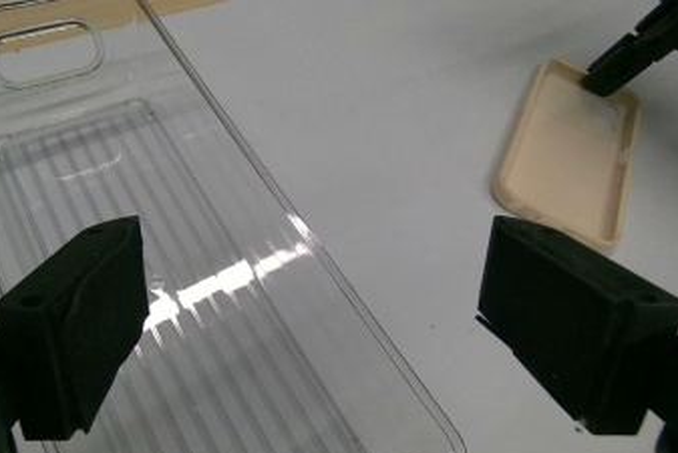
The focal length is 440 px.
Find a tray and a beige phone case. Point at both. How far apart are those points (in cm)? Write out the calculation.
Tray: pixel (268, 391), depth ~ 19.6 cm
Beige phone case: pixel (562, 178), depth ~ 29.5 cm
Gap in the image plane ~ 22.5 cm
Depth gap = 29.5 - 19.6 = 9.9 cm
Distance = sqrt(gap in the image plane**2 + depth gap**2) = sqrt(22.5**2 + 9.9**2) = 24.6 cm
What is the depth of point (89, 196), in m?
0.23
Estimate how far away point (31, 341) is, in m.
0.06
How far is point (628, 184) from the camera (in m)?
0.29
